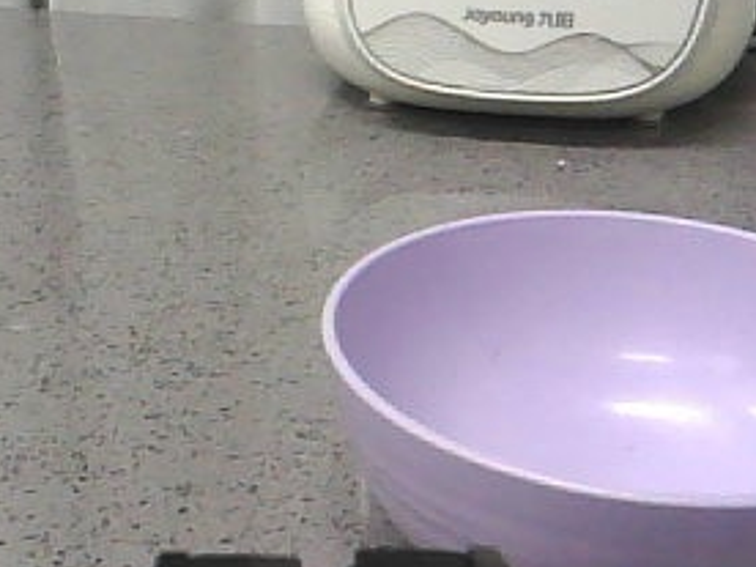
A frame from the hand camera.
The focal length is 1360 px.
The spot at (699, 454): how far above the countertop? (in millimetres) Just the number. 16
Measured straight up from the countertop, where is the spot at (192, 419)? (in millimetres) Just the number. 0
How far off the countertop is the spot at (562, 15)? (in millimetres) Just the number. 57
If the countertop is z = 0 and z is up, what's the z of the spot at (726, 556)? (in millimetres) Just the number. 44
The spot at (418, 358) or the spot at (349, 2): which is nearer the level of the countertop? spot at (418, 358)
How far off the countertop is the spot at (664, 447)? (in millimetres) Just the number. 16
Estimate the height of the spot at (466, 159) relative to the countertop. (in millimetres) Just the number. 0
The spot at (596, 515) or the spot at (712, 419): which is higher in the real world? spot at (596, 515)
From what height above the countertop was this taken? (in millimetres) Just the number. 188
